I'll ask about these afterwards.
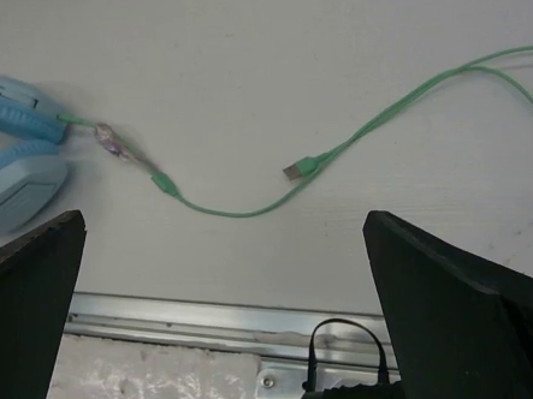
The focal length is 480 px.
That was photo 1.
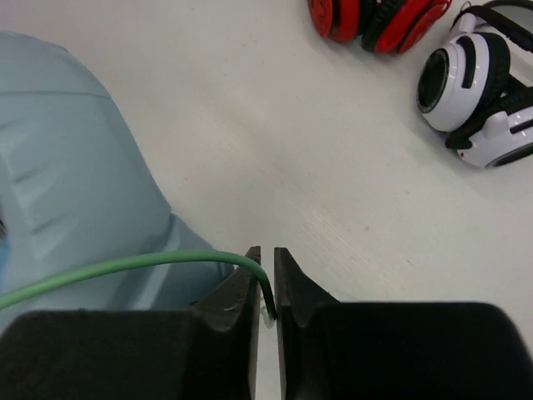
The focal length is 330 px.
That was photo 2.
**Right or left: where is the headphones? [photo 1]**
Left.

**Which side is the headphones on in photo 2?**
Right.

